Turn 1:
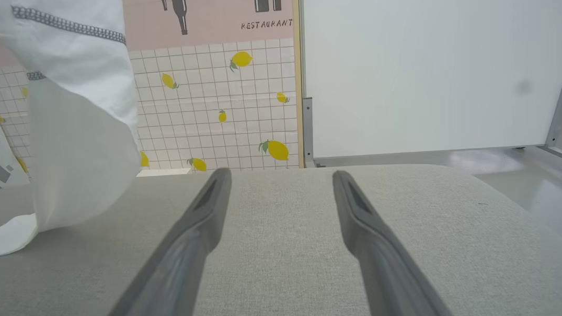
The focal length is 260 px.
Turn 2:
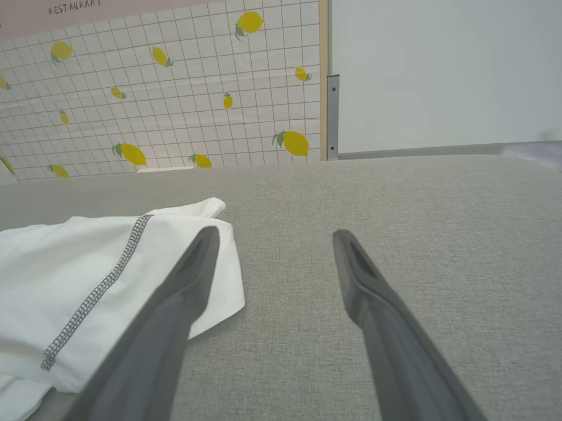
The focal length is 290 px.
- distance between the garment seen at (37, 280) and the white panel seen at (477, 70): 123 cm
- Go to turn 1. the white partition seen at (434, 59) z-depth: 104 cm
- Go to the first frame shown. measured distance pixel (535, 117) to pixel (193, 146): 150 cm
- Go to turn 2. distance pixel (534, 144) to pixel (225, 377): 138 cm
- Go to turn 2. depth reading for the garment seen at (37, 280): 20 cm
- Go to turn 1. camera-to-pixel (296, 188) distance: 45 cm
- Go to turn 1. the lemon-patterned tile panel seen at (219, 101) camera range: 95 cm
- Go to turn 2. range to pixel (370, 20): 88 cm
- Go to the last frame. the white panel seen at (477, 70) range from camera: 96 cm
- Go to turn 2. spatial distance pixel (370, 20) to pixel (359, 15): 3 cm
